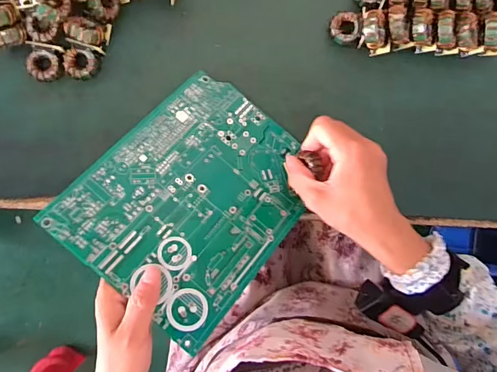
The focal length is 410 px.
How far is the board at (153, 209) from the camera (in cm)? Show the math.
Opposite edges: (262, 111), (112, 286)
Real size ≈ 21.8 cm
Size in pixels = sqrt((262 - 112)^2 + (286 - 111)^2) = 230 px
Depth = focal length * real size / size in pixels = 410 * 21.8 / 230 = 38.9 cm
